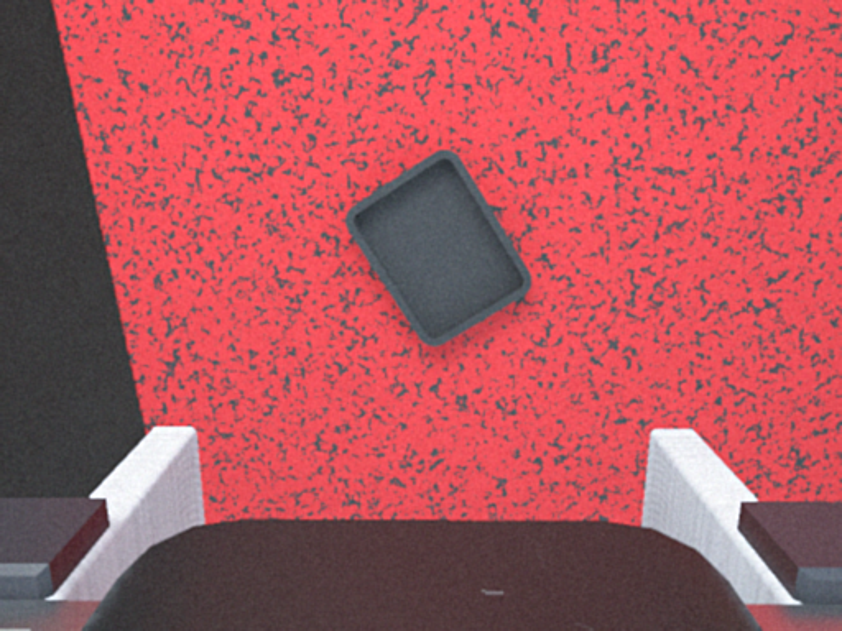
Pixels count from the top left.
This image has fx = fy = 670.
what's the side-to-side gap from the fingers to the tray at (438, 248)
0.8 cm right.
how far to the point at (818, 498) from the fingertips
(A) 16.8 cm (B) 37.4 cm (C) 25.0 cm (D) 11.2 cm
B
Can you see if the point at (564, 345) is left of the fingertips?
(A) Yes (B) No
B
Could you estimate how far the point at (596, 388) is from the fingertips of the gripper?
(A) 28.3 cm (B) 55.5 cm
A
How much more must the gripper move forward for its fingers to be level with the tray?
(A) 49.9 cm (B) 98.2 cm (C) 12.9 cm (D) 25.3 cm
D
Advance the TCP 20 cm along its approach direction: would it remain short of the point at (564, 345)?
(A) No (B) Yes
B
